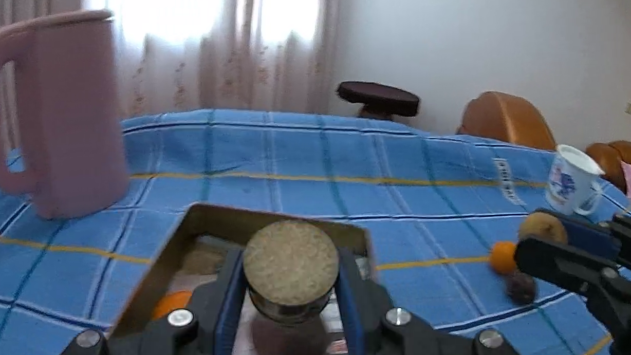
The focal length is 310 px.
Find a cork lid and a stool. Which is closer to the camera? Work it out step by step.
Cork lid: at (291, 262), depth ≈ 10.8 cm
Stool: at (377, 97), depth ≈ 200.6 cm
Depths: 10.8 < 200.6
Answer: cork lid
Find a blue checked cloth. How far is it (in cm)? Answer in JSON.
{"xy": [298, 162], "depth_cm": 41.1}
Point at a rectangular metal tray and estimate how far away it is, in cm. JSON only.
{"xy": [175, 244], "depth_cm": 22.6}
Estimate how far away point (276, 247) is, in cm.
11.1
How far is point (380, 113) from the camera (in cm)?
207.6
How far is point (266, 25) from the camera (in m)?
1.59
